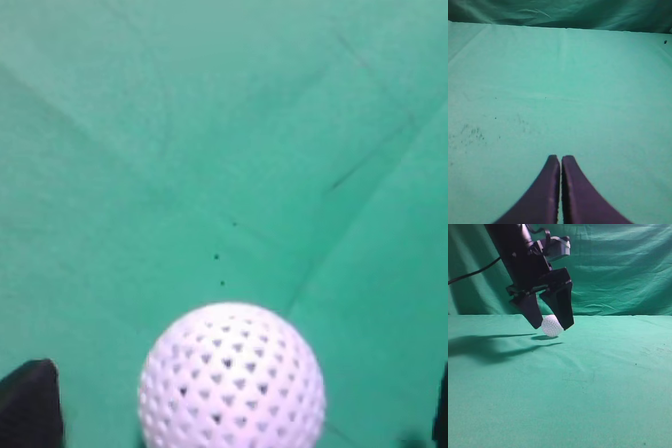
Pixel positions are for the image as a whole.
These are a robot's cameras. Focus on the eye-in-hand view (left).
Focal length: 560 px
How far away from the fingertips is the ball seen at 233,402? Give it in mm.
15mm.

